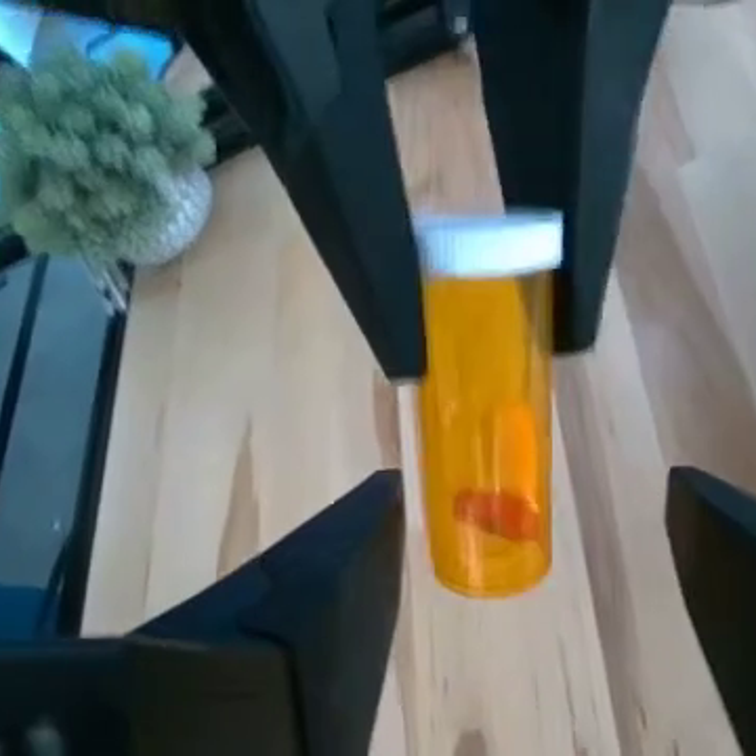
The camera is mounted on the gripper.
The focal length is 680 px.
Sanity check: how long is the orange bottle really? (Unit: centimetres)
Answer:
5.6
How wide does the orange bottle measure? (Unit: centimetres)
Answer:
1.9
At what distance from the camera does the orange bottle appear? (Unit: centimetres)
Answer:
9.6
